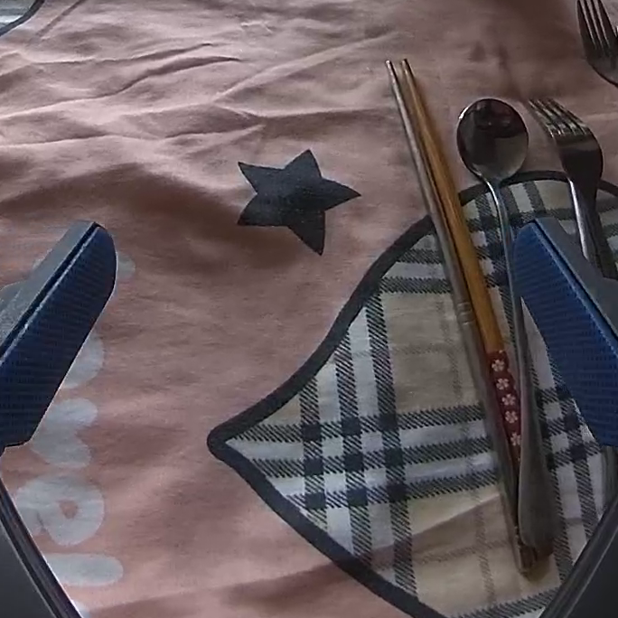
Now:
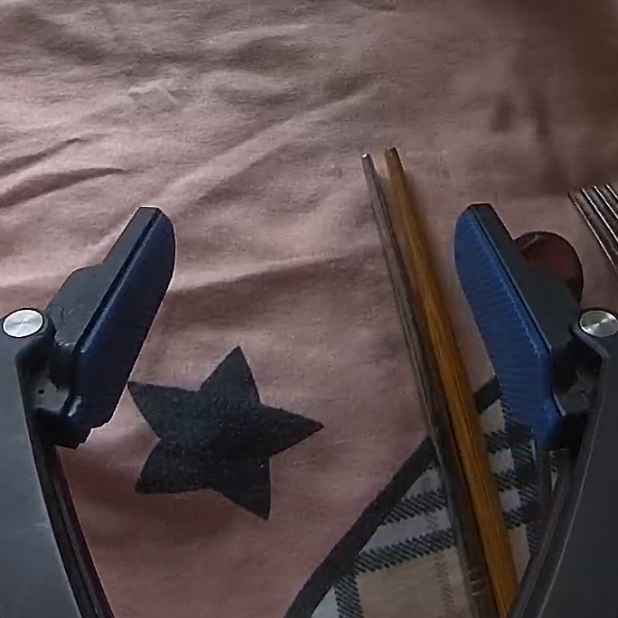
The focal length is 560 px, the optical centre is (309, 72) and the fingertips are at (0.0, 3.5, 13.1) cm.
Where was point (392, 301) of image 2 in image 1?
[404, 136]
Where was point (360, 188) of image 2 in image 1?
[384, 80]
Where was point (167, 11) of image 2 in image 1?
out of view
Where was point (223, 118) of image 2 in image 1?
[301, 42]
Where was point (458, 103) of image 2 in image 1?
[448, 45]
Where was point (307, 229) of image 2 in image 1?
[352, 95]
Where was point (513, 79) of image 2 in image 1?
[485, 35]
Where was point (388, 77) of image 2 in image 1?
[403, 29]
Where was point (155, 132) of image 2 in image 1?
[258, 44]
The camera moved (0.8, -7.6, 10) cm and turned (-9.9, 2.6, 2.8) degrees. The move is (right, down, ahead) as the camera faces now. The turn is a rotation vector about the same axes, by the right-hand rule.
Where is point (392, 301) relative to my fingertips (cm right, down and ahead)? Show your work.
In image 1: (404, 136)
Lens distortion: noticeable, but triangulation still works here
Without the rotation = (404, 136) rotated by (9.9, -2.6, -2.8) degrees = (378, 35)
Disparity in y = 35 - 301 = -266 px
Pixels from centre = 35 - 72 = -37 px
Depth = (focal length · move down - pixels from centre · move ahead) / disparity = (560 · (-7.6) - (-37) · 10) / (-266) = (-4256 - (-370)) / (-266) = -3886 / (-266) = 14.6 cm
Right of the camera ≈ 2.3 cm
Down from the camera ≈ 6.4 cm
Offset = (right, down, depth) - fingertips = (2.3, 6.4, 14.6) - (0.0, 3.5, 13.1) = (2.3, 2.9, 1.5) cm
Between the fingers? no
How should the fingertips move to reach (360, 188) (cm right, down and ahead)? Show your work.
In image 1: (384, 80)
Lens distortion: small
Without the rotation = (384, 80) rotated by (9.9, -2.6, -2.8) degrees = (357, -20)
Disparity in y = -20 - 188 = -208 px
Pixels from centre = -20 - 72 = -92 px
Depth = (focal length · move down - pixels from centre · move ahead) / disparity = (560 · (-7.6) - (-92) · 10) / (-208) = (-4256 - (-920)) / (-208) = -3336 / (-208) = 16.0 cm
Right of the camera = (x - centre x) · depth / focal length = (360 - 309) · 16.0 / 560 = 1.5 cm
Down from the camera = (y - centre y) · depth / focal length = (188 - 72) · 16.0 / 560 = 3.3 cm
Offset = (right, down, depth) - fingertips = (1.5, 3.3, 16.0) - (0.0, 3.5, 13.1) = (1.5, -0.2, 2.9) cm
Between the fingers? no
